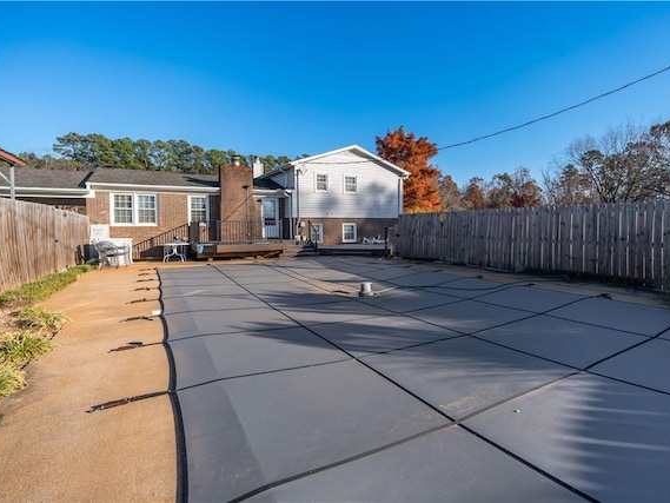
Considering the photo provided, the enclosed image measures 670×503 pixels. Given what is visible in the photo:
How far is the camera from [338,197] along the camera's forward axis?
62.5 ft

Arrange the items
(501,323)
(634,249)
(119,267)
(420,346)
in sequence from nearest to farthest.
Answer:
(420,346)
(501,323)
(634,249)
(119,267)

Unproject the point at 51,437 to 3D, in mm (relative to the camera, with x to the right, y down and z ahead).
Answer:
(-1768, 1161, 2274)

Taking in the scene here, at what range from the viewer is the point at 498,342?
147 inches

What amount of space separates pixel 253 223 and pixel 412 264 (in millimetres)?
8428

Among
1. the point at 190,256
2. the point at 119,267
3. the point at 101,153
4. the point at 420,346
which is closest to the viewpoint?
the point at 420,346

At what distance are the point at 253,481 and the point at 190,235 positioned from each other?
15258 mm

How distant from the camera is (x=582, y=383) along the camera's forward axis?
2.71m

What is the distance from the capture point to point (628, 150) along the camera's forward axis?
61.8 ft

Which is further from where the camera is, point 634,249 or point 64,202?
point 64,202

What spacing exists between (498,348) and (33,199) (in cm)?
1809

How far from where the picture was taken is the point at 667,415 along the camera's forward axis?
87.3 inches

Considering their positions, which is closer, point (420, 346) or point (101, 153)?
point (420, 346)

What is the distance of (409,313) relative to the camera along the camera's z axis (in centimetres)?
507

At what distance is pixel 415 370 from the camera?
9.97 ft

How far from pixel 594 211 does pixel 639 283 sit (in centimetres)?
176

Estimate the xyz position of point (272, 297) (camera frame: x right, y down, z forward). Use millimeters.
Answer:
(-1110, 821, 6426)

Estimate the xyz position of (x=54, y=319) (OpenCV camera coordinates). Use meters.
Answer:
(-3.62, 0.88, 4.72)

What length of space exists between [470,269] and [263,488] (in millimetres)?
9089

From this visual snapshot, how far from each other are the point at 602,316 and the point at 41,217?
11.2 meters

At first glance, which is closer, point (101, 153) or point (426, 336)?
point (426, 336)

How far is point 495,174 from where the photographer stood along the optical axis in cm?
3580

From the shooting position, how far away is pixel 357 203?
19567 millimetres
